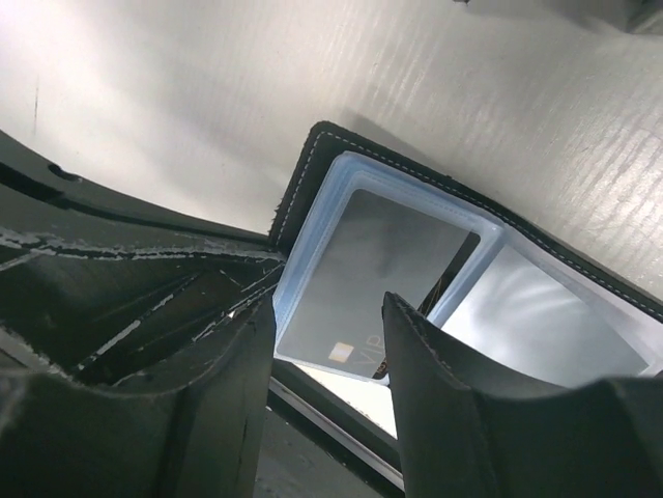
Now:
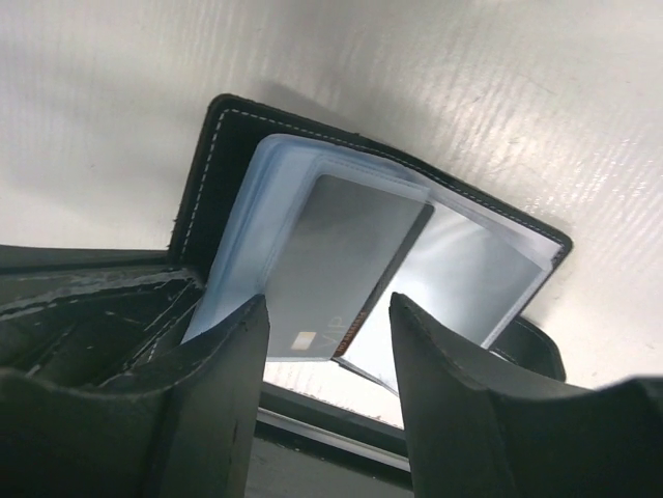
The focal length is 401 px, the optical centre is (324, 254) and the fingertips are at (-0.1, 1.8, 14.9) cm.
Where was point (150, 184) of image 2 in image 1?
[266, 183]
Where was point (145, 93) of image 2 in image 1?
[270, 112]
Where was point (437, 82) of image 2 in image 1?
[539, 129]
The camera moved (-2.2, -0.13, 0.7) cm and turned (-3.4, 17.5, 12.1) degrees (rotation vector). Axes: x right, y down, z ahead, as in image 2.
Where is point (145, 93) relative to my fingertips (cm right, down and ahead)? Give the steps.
In image 1: (270, 112)
Lens distortion: small
With the camera's turn undone = (270, 112) rotated by (3.4, -17.5, -12.1) degrees = (97, 98)
Parallax in x = 97 - 145 = -48 px
Pixels from centre = 97 - 324 = -227 px
Depth = (focal length × move right - pixels from centre × move ahead) / parallax = (401 × (-2.2) - (-227) × 0.7) / (-48) = (-882.2 - (-158.9)) / (-48) = -723.3 / (-48) = 15.1 cm
Right of the camera = (x - centre x) × depth / focal length = (145 - 324) × 15.1 / 401 = -6.7 cm
Down from the camera = (y - centre y) × depth / focal length = (93 - 254) × 15.1 / 401 = -6.1 cm
Offset = (right, down, depth) - fingertips = (-6.7, -6.1, 15.1) - (-0.1, 1.8, 14.9) = (-6.6, -7.9, 0.2) cm
If I closed now, would that point be between the fingertips? no
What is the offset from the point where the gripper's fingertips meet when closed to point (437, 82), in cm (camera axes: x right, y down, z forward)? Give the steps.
In image 1: (539, 129)
Lens distortion: small
With the camera's turn undone = (539, 129) rotated by (3.4, -17.5, -12.1) degrees = (374, 89)
Parallax in x = 374 - 437 = -63 px
Pixels from centre = 374 - 324 = 50 px
Depth = (focal length × move right - pixels from centre × move ahead) / parallax = (401 × (-2.2) - 50 × 0.7) / (-63) = (-882.2 - 35) / (-63) = -917.2 / (-63) = 14.6 cm
Right of the camera = (x - centre x) × depth / focal length = (437 - 324) × 14.6 / 401 = 4.1 cm
Down from the camera = (y - centre y) × depth / focal length = (82 - 254) × 14.6 / 401 = -6.3 cm
Offset = (right, down, depth) - fingertips = (4.1, -6.3, 14.6) - (-0.1, 1.8, 14.9) = (4.2, -8.1, -0.3) cm
If I closed now, would that point be between the fingertips? no
